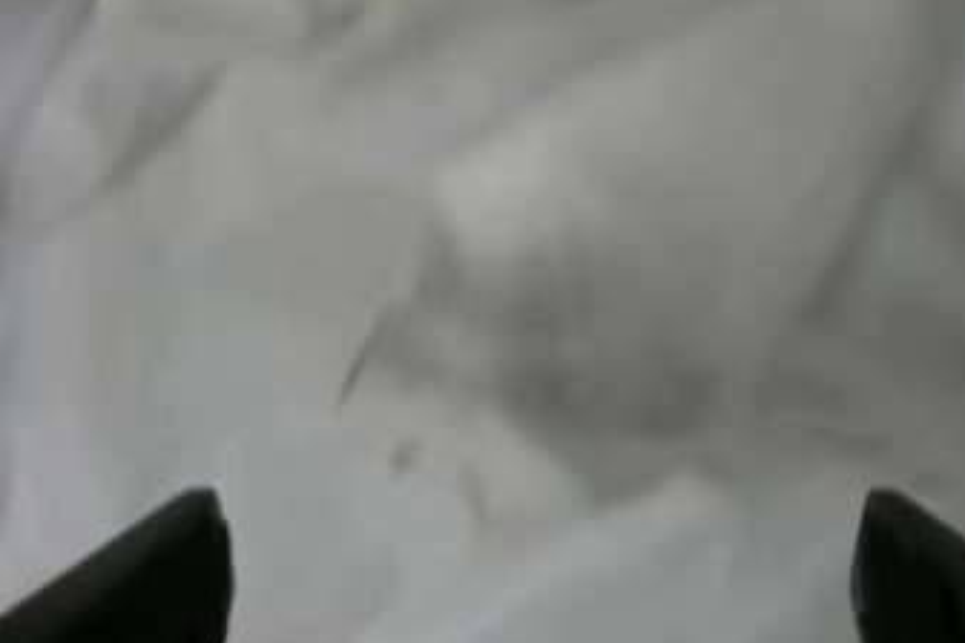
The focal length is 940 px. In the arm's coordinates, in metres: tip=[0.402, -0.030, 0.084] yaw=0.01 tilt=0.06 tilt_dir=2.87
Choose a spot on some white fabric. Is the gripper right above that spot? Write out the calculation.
White fabric: pixel (659, 113)
Where the gripper would land: (574, 181)
Gap right in the image ≈ 0.015 m
Gap up in the image ≈ 0.014 m
Image right, in the arm's axes = (cos(yaw), sin(yaw)) = (cos(0.01), sin(0.01)) = (1.000, 0.010)
Image up, in the arm's axes = (-sin(yaw), cos(yaw)) = (-0.010, 1.000)
Move = gap right × image right + gap up × image up = 0.015 × (1.000, 0.010) + 0.014 × (-0.010, 1.000) = (0.015, 0.014) m
New position = tip + move = (0.402, -0.030) + (0.015, 0.014) = (0.417, -0.016) m
Distance to move = √(0.015² + 0.014²) = 0.021 m
Lined up (within 0.02 m)? 0.021 ≥ 0.02, so no
